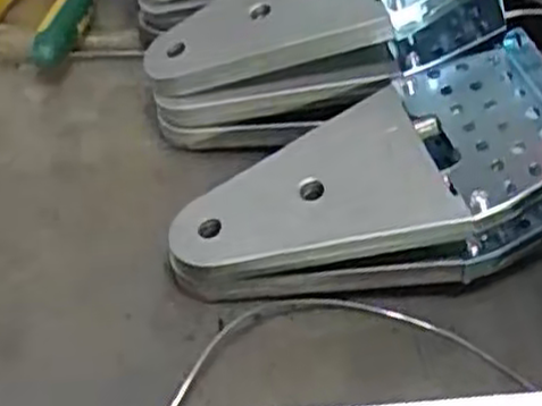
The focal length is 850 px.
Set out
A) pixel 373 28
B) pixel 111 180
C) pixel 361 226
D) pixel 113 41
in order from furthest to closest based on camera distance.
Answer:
pixel 113 41, pixel 111 180, pixel 373 28, pixel 361 226

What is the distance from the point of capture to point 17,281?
0.31 m

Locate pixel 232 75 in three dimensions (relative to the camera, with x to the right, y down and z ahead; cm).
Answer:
(-1.5, -4.9, 32.6)

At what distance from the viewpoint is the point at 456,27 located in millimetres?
316

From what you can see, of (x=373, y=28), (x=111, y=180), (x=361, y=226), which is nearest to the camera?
(x=361, y=226)

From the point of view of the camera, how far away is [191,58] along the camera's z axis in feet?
1.08

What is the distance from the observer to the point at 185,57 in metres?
0.33

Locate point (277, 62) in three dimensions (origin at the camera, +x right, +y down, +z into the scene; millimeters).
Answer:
(3, -53, 319)

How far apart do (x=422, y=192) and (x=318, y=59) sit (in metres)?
0.07

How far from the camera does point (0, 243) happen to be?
31.8 centimetres

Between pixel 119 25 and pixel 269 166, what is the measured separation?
0.15m

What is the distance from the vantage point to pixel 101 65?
38.6cm

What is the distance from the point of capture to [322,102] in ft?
1.09

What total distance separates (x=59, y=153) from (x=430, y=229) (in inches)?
6.38

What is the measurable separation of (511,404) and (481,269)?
0.282ft

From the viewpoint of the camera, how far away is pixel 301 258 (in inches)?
11.00

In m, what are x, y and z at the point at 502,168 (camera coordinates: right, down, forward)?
(0.076, -0.011, 0.274)

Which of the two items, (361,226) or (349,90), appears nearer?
(361,226)

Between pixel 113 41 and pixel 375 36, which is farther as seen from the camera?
pixel 113 41

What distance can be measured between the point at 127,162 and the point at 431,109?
0.13 meters

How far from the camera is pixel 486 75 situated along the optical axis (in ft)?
0.98

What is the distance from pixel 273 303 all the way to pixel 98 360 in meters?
0.06

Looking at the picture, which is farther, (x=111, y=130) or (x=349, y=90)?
(x=111, y=130)
